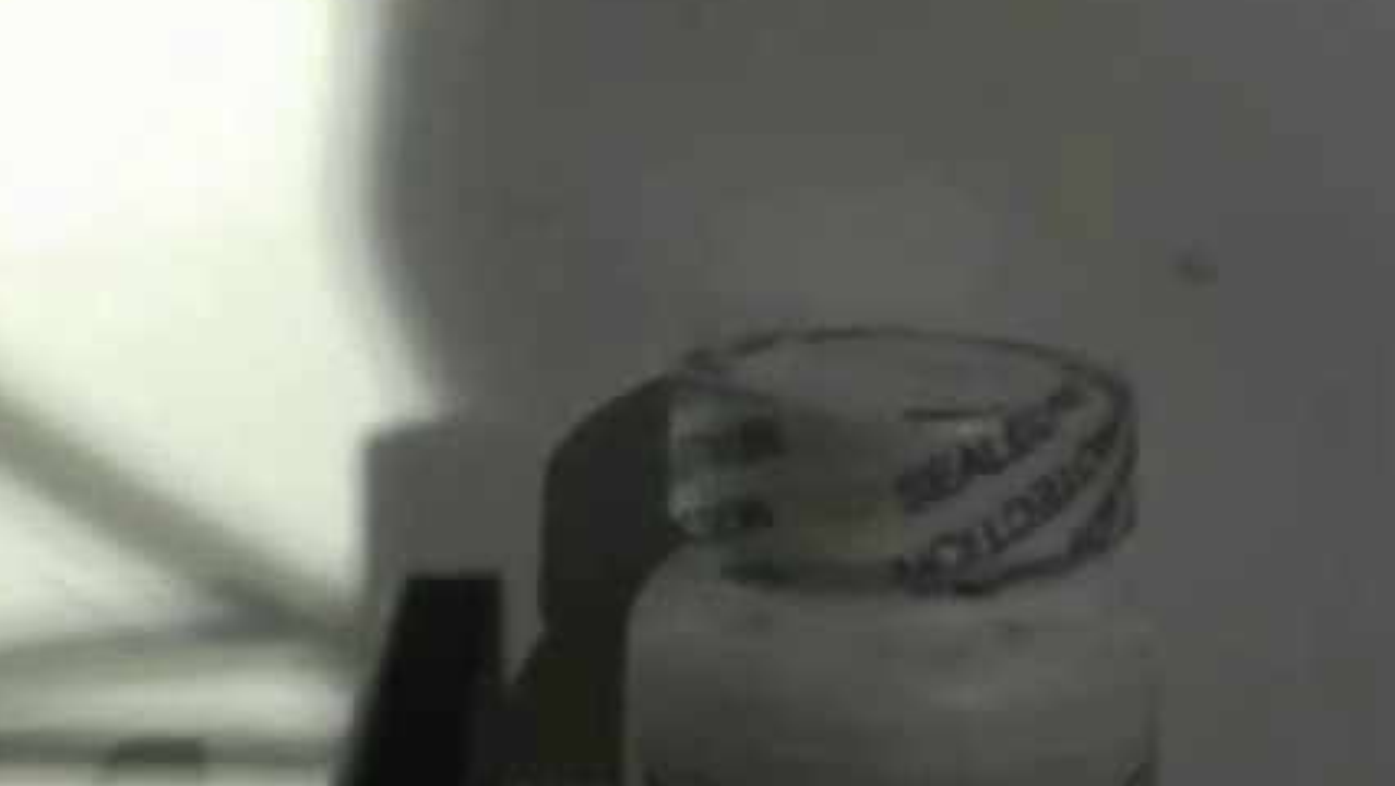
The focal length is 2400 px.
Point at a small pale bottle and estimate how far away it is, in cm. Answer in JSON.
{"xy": [892, 709], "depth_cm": 18.5}
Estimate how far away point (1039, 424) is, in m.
0.19
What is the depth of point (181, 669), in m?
0.23
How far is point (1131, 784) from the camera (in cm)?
19.5
